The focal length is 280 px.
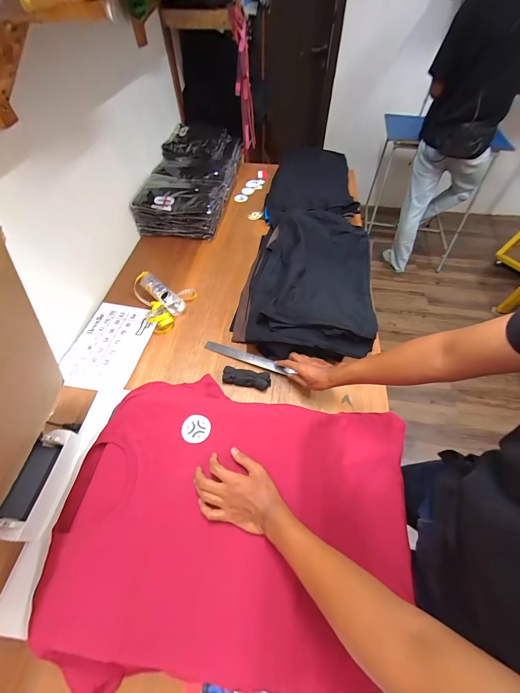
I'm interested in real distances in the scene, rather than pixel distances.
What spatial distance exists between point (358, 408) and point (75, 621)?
0.670m

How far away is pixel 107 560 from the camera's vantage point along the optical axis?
0.462m

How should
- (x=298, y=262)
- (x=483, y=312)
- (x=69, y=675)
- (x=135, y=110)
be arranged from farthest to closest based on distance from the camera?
1. (x=483, y=312)
2. (x=135, y=110)
3. (x=298, y=262)
4. (x=69, y=675)

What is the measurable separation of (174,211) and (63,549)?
3.274 feet

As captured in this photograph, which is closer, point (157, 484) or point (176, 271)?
point (157, 484)

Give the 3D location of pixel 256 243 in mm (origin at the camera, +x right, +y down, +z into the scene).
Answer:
(-13, -420, 1138)

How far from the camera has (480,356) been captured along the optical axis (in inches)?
14.79

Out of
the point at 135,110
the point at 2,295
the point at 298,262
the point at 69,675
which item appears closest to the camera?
the point at 2,295

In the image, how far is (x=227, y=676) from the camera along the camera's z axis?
1.289 feet

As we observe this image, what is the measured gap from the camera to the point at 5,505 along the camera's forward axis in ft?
1.670

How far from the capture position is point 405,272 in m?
2.203

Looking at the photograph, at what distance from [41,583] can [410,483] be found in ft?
2.476

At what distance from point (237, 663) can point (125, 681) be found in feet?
0.773

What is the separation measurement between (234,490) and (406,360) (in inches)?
14.74

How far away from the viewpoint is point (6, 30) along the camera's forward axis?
443 millimetres

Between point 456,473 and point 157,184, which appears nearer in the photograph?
point 456,473

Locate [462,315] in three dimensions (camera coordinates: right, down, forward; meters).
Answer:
(1.446, -0.223, 1.989)

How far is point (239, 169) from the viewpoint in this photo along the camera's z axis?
134.5 centimetres

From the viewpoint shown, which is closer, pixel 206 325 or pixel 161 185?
pixel 206 325

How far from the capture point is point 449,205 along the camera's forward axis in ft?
6.492

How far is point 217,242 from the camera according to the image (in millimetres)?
1093

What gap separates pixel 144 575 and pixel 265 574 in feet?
0.652

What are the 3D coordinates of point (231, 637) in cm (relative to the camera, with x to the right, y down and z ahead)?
(-4.3, 43.4, 41.4)
